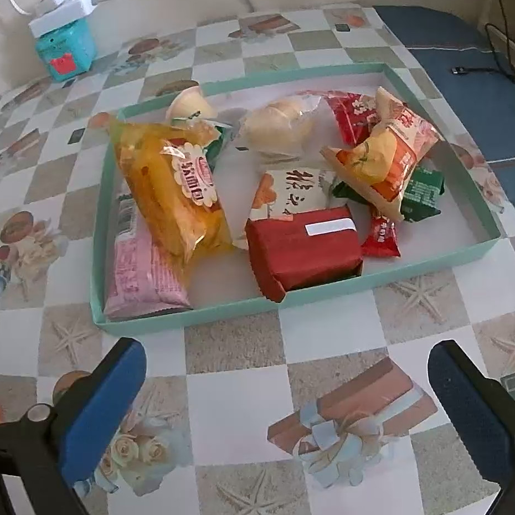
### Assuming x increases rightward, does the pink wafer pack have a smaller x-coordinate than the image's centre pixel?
yes

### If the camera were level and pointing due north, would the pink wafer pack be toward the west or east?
west

